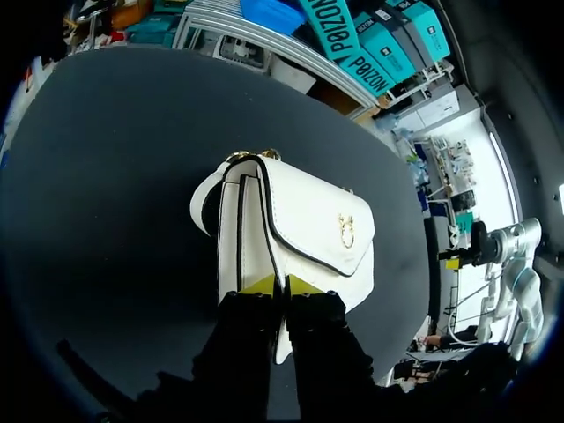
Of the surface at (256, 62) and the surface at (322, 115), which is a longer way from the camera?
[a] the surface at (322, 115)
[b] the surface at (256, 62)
b
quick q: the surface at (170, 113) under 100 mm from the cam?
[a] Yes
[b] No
b
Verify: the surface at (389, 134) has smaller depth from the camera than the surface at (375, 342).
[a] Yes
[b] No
b
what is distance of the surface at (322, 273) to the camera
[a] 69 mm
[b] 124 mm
b
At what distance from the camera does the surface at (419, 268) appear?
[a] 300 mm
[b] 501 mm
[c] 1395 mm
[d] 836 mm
b
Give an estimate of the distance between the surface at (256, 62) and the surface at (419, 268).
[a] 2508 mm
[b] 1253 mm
b
